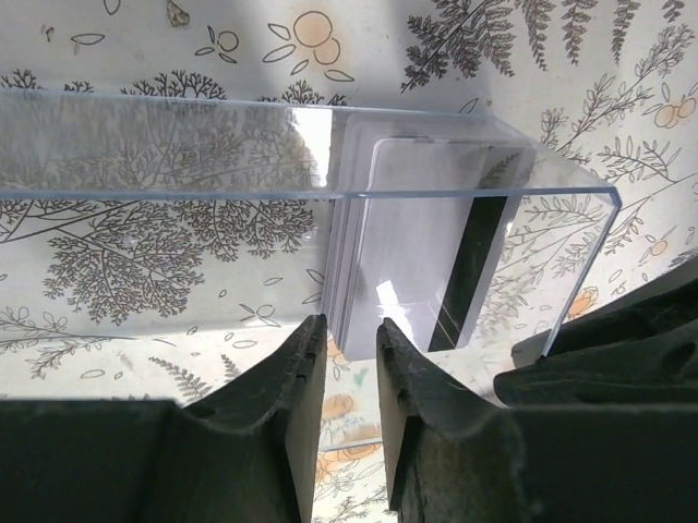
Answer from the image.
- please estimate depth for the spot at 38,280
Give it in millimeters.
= 157
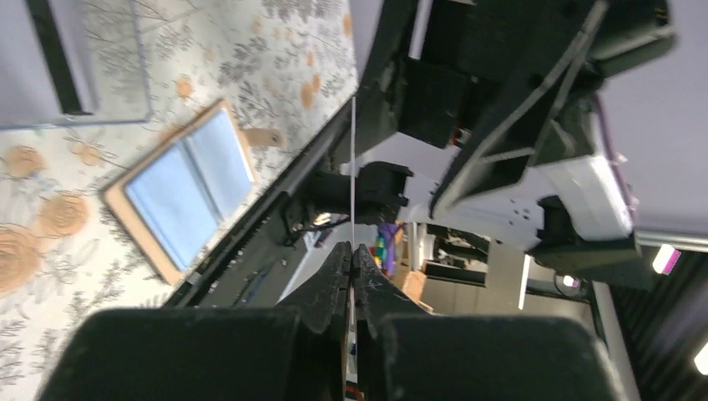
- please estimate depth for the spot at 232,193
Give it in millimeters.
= 379
